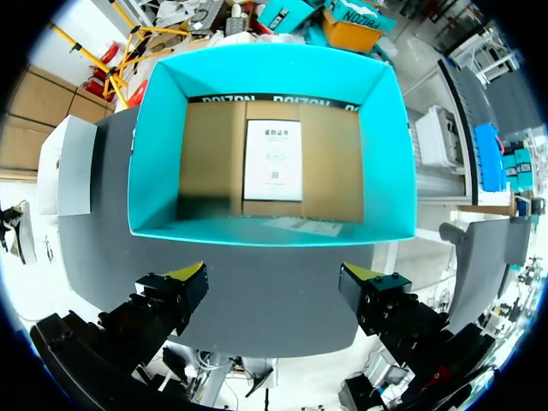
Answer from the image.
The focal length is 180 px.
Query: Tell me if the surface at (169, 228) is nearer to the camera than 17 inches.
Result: yes
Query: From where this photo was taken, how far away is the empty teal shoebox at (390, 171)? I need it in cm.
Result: The depth is 25.7 centimetres.
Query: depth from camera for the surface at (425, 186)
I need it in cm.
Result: Looks like 43.6 centimetres.
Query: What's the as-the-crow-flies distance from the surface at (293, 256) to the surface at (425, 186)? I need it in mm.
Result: Straight line: 489 millimetres.
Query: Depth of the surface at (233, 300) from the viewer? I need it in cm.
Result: It's roughly 35.0 centimetres from the lens.
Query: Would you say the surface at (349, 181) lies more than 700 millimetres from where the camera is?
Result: no
